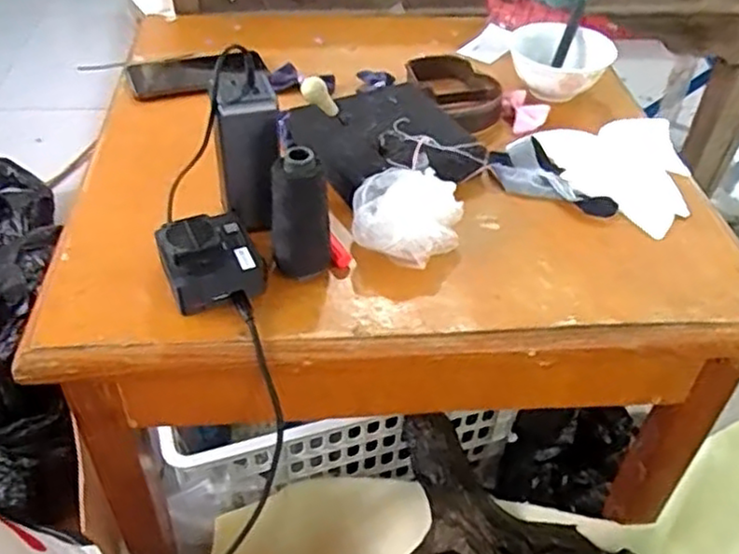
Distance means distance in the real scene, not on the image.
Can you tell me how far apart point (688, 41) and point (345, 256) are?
0.870 metres

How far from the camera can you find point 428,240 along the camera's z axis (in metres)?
0.593

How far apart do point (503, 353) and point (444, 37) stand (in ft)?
1.802

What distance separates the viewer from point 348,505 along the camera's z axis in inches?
36.93

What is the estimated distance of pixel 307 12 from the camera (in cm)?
101.0

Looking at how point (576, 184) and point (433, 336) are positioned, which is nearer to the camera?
point (433, 336)

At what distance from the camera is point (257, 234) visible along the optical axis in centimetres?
63.0

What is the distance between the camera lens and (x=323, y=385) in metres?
0.580

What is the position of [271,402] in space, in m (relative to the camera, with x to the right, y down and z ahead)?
(-0.083, 0.107, 0.597)

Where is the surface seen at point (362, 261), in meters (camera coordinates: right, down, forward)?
(-0.006, -0.014, 0.618)

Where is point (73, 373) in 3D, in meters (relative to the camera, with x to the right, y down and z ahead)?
(-0.225, 0.073, 0.529)

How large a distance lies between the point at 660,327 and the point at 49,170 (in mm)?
1642

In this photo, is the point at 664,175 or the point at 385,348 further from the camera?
the point at 664,175

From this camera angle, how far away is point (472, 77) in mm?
835

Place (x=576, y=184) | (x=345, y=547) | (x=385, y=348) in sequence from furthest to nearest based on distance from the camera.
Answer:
(x=345, y=547) → (x=576, y=184) → (x=385, y=348)

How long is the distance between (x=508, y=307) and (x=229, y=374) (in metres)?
0.232

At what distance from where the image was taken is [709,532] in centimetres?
102.2

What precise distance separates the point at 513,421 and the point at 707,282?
47.3 centimetres

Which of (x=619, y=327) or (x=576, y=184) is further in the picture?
(x=576, y=184)

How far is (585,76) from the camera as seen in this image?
2.579 ft

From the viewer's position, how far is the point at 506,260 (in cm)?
62.0

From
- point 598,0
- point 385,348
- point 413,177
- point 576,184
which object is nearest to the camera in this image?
point 385,348

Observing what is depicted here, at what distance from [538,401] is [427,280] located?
6.24 inches
